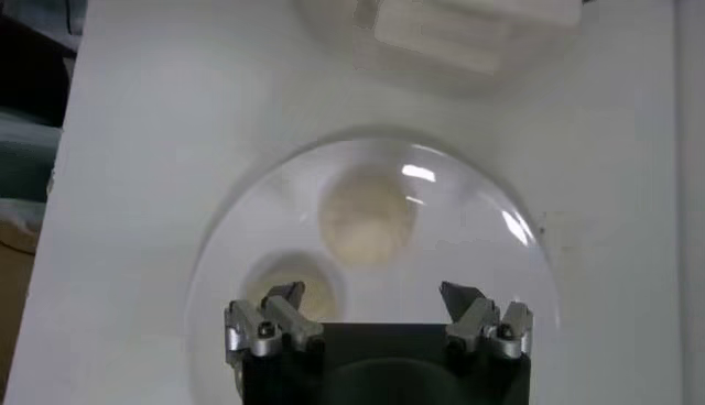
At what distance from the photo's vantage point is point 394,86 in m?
0.347

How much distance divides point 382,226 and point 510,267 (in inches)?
4.94

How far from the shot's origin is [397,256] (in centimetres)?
32.5

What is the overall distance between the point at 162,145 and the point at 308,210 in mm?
143

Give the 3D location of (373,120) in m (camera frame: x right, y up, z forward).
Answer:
(0.016, 0.079, 0.341)

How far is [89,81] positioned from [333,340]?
0.326 metres

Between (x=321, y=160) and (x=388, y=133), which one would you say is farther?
(x=388, y=133)

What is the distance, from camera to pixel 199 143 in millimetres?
322

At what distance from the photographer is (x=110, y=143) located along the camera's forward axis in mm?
314

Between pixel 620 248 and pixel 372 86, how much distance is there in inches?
11.41

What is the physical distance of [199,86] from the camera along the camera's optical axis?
327 mm

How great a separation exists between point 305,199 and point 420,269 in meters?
0.120

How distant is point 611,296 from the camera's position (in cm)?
34.5

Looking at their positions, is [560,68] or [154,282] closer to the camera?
[154,282]

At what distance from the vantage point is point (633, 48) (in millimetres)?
379

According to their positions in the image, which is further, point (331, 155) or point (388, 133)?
point (388, 133)

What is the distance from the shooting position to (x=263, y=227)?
305mm

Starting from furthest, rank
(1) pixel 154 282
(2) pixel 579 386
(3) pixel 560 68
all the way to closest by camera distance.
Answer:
(3) pixel 560 68 → (2) pixel 579 386 → (1) pixel 154 282

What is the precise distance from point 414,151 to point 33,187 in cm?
85.6

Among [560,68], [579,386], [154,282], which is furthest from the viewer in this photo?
[560,68]

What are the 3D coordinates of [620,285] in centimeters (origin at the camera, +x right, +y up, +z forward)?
(25.7, -7.9, 34.7)

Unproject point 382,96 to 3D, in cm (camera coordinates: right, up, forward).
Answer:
(2.5, 10.3, 34.4)

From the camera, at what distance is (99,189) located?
0.308 metres
